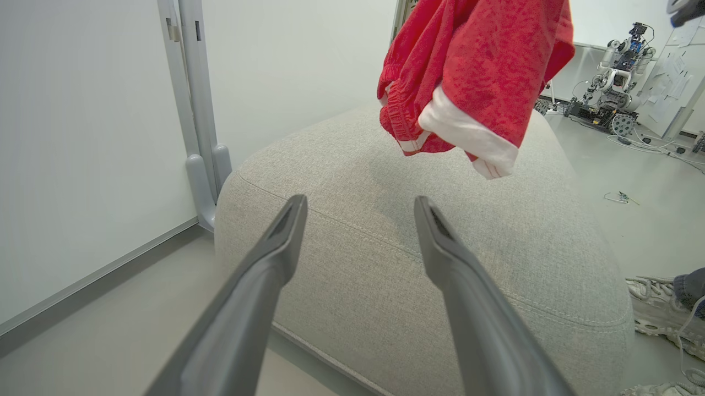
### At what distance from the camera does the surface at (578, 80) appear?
262.8 centimetres

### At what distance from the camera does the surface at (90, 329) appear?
45.9 centimetres

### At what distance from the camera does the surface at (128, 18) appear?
40.1 centimetres

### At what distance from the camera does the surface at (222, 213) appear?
38.6 centimetres

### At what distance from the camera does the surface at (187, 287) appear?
56.4 centimetres

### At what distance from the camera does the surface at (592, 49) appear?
249.7 centimetres

